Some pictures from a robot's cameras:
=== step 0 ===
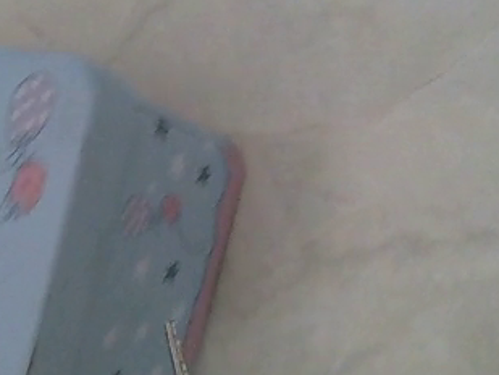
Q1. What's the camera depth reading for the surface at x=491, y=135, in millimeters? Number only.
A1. 174

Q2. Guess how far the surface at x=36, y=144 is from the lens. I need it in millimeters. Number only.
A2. 145

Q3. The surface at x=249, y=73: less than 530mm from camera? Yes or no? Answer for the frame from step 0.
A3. Yes

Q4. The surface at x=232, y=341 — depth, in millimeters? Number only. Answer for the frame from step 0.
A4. 206

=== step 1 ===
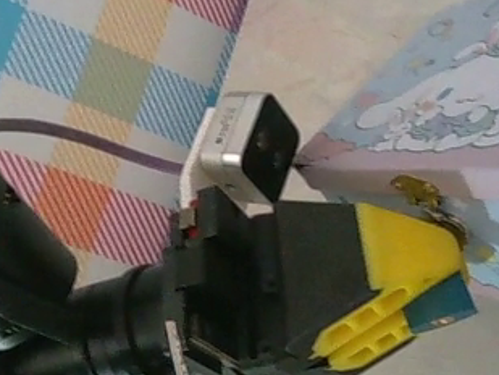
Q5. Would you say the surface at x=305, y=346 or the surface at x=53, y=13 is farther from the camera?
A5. surface at x=53, y=13

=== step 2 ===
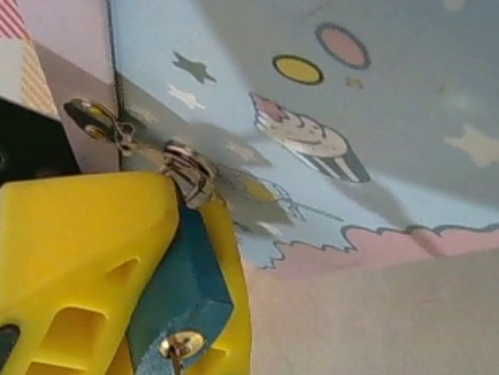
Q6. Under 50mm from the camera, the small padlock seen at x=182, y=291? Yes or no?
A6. No

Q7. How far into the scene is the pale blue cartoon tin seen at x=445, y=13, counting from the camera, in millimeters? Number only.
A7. 54

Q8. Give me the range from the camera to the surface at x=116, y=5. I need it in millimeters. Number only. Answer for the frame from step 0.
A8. 244

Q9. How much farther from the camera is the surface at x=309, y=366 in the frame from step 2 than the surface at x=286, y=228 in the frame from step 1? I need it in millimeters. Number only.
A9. 73

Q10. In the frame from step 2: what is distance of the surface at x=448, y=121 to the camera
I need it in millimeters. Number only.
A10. 66

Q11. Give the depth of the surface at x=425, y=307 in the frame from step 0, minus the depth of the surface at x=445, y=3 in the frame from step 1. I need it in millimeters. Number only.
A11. -288

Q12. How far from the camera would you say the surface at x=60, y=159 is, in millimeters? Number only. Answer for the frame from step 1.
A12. 780

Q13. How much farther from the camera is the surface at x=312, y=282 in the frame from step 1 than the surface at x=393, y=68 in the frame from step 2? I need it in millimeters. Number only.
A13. 167

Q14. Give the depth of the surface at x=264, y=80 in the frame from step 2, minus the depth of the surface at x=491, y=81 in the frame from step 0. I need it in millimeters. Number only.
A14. -98

